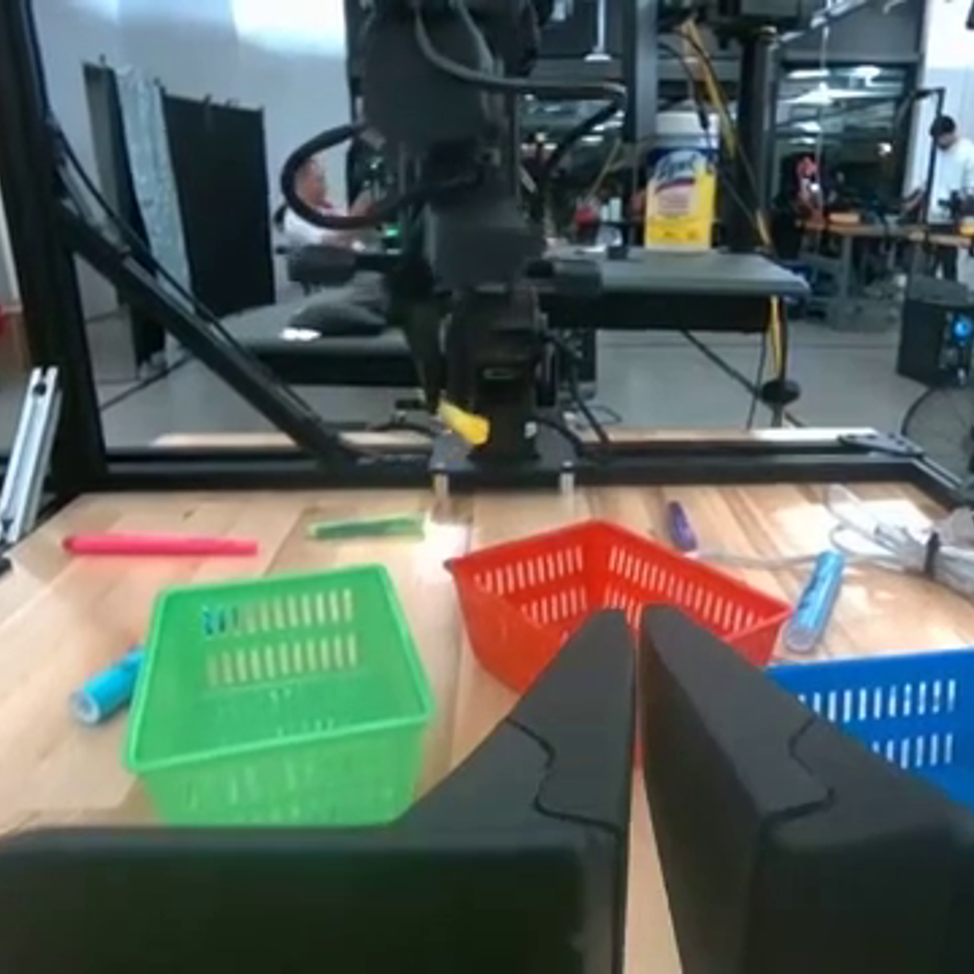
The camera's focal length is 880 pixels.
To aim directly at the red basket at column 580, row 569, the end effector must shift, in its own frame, down.
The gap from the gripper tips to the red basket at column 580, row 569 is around 0.41 m.
